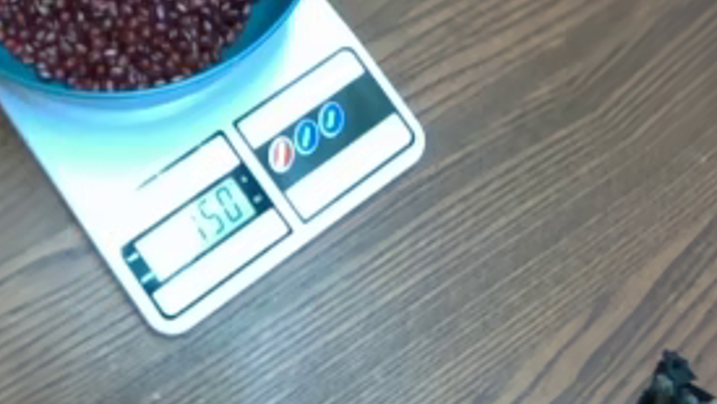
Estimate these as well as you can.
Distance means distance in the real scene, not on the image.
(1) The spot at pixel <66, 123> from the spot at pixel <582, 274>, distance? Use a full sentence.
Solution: The actual distance between the spot at pixel <66, 123> and the spot at pixel <582, 274> is close to 24.7 centimeters.
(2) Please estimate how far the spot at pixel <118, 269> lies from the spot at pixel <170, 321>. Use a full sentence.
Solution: The spot at pixel <118, 269> and the spot at pixel <170, 321> sit about 3.1 centimeters from each other.
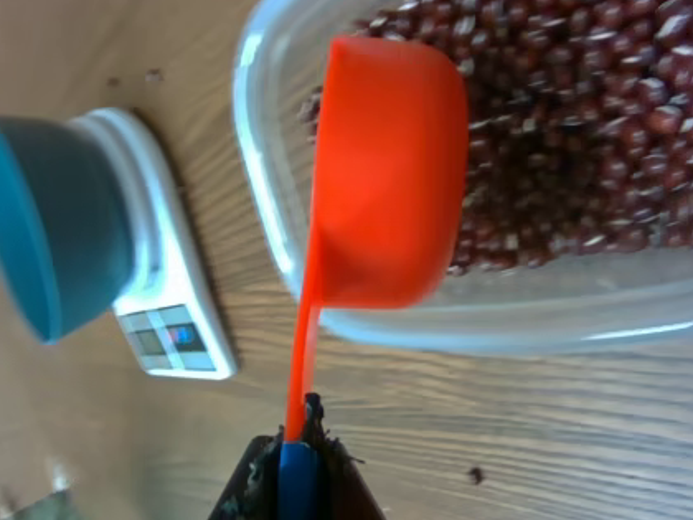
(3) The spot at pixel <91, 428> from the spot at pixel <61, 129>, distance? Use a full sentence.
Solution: The actual distance between the spot at pixel <91, 428> and the spot at pixel <61, 129> is close to 55.0 centimeters.
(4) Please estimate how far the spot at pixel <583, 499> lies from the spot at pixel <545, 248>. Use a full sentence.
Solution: The spot at pixel <583, 499> and the spot at pixel <545, 248> sit about 11.9 centimeters from each other.
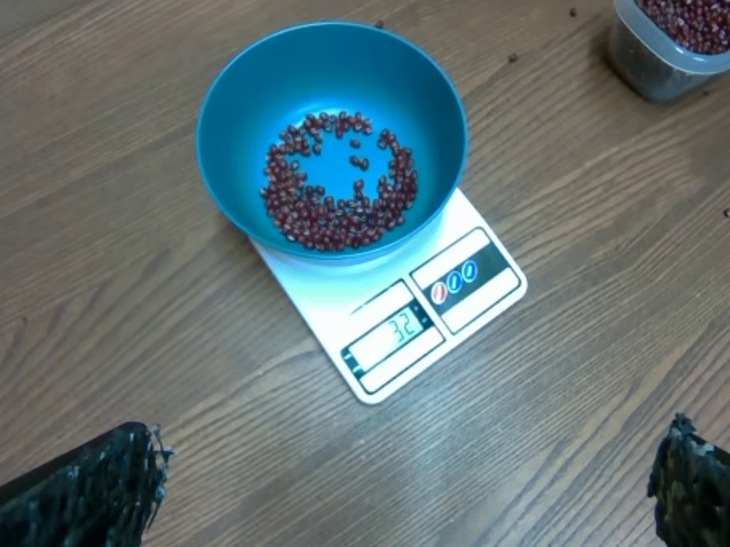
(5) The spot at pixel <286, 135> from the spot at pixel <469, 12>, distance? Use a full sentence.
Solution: The actual distance between the spot at pixel <286, 135> and the spot at pixel <469, 12> is close to 23.0 centimeters.
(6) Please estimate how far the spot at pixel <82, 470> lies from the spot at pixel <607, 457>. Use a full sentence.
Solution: The spot at pixel <82, 470> and the spot at pixel <607, 457> sit about 36.7 centimeters from each other.
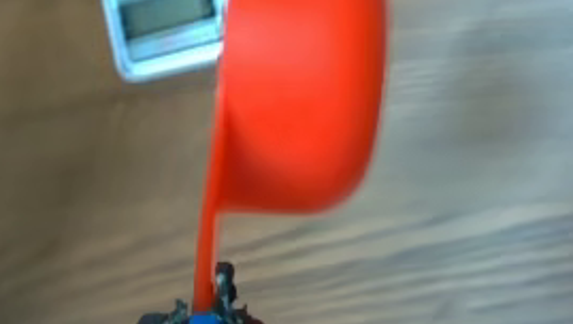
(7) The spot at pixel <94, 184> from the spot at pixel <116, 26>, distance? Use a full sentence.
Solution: The actual distance between the spot at pixel <94, 184> and the spot at pixel <116, 26> is close to 10.3 centimeters.
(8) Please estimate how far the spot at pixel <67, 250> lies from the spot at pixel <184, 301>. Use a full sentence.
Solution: The spot at pixel <67, 250> and the spot at pixel <184, 301> sit about 9.1 centimeters from each other.
